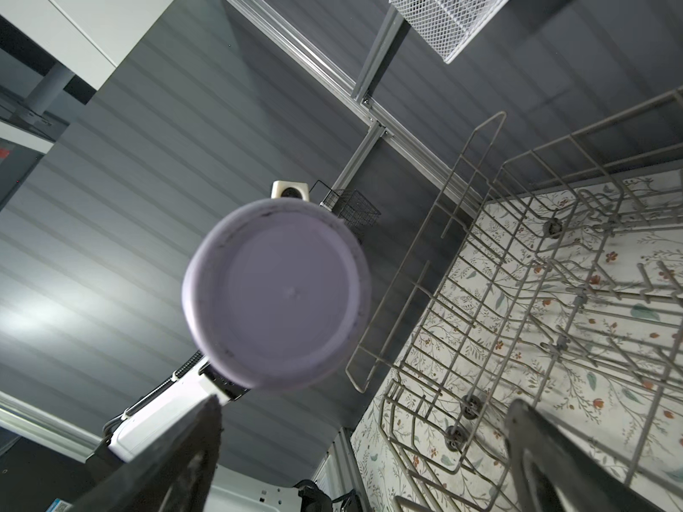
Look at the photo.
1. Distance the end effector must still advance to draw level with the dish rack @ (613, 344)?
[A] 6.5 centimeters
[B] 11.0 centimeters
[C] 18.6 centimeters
C
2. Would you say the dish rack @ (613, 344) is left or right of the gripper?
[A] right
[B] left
A
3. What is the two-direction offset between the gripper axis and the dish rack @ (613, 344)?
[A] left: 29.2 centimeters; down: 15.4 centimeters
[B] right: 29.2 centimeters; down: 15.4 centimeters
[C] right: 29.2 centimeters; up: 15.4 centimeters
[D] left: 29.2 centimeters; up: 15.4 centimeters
B
